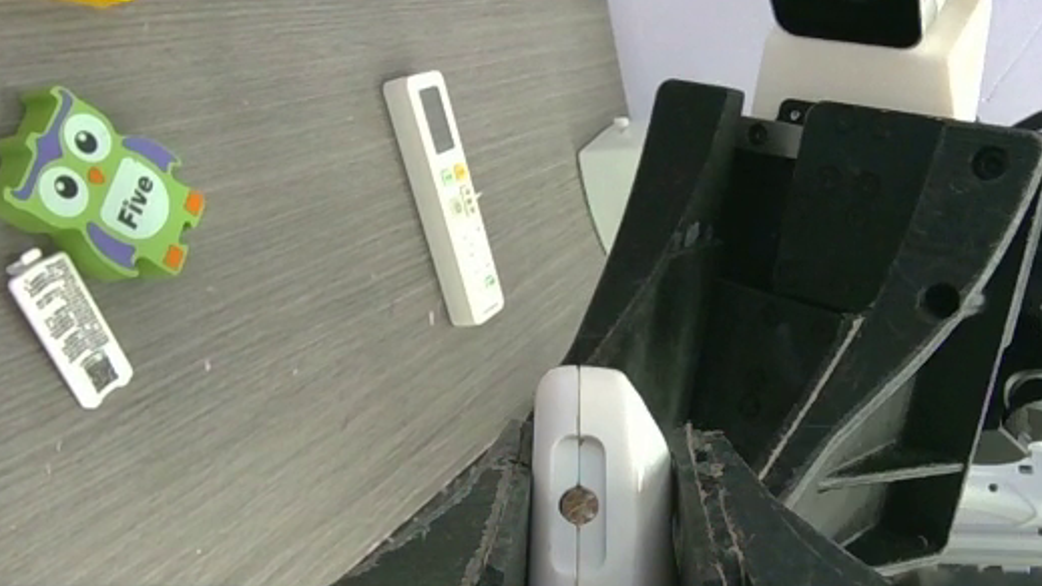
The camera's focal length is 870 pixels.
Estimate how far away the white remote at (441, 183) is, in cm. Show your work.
True size ~ 14.8 cm
Edges: (411, 76), (481, 321)
Size in pixels = sqrt((481 - 411)**2 + (321 - 76)**2) = 255 px
Distance from the camera = focal length * true size / size in pixels = 870 * 14.8 / 255 = 50.5 cm
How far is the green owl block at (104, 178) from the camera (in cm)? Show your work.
True size ~ 4.8 cm
Edges: (63, 249), (129, 136)
Size in pixels = sqrt((129 - 63)**2 + (249 - 136)**2) = 131 px
Distance from the camera = focal length * true size / size in pixels = 870 * 4.8 / 131 = 31.9 cm
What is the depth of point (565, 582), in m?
0.108
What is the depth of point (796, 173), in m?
0.219
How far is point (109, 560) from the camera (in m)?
0.327
